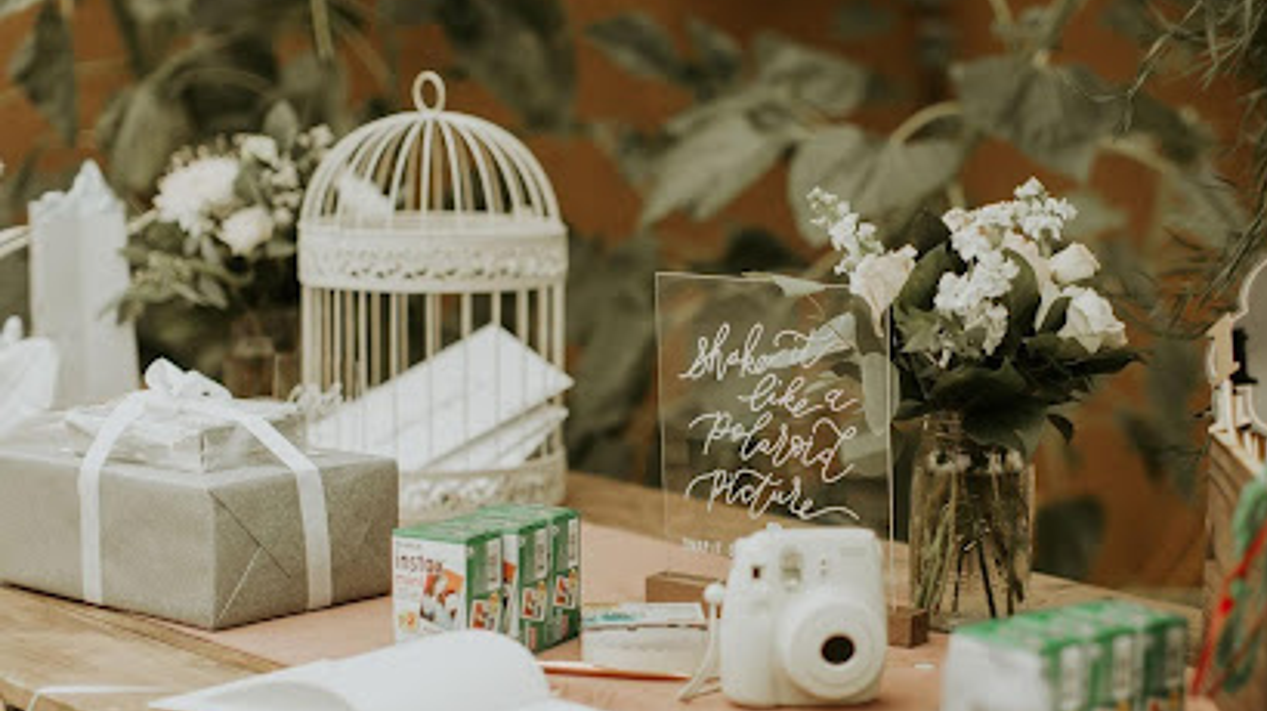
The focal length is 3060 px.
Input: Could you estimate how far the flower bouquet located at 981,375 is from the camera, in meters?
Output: 1.956m.
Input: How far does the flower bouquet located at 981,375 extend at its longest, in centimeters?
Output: 26.5cm.
